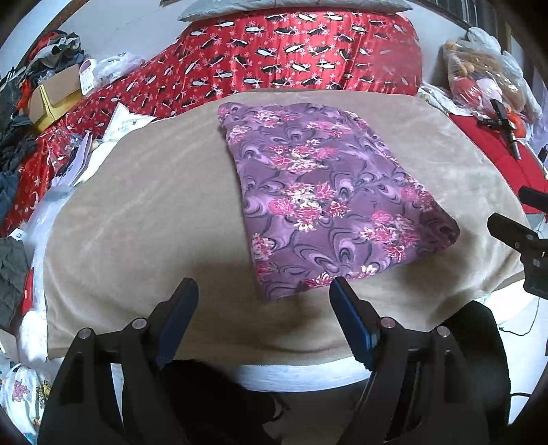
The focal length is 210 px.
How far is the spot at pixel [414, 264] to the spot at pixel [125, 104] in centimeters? 84.4 centimeters.
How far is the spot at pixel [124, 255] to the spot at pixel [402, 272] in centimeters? 30.8 centimeters.
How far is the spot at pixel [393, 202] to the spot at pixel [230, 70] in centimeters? 55.8 centimeters.
